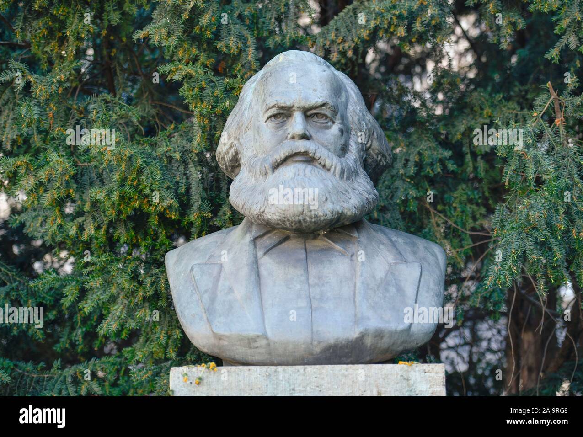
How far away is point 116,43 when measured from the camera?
21.2ft

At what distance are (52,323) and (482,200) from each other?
347 centimetres

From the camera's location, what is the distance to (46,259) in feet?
22.4

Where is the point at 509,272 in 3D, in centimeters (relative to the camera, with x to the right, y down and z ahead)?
(129, 32, 489)

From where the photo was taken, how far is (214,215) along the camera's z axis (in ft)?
19.3

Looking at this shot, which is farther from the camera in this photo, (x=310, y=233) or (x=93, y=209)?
(x=93, y=209)

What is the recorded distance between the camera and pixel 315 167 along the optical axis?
4.22m

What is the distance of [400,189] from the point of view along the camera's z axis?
19.8 feet

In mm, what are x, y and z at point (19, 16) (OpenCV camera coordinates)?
(-1935, -1439, 5884)

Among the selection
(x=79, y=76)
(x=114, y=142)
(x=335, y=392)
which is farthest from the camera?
(x=79, y=76)

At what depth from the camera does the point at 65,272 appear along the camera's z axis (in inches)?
251

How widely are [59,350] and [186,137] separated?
1888 mm

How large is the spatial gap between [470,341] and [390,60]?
260cm

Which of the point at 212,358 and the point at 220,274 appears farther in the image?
the point at 212,358

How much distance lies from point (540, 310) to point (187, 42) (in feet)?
12.6

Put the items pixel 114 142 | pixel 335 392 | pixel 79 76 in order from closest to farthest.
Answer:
pixel 335 392 → pixel 114 142 → pixel 79 76

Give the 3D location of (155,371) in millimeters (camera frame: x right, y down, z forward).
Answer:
(-935, 1053, 5690)

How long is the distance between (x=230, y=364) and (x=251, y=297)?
0.46 metres

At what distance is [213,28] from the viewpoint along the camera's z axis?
5509mm

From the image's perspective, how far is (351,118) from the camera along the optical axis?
4554 millimetres

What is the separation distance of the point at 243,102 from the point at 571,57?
2915 millimetres

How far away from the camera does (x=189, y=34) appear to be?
5627mm
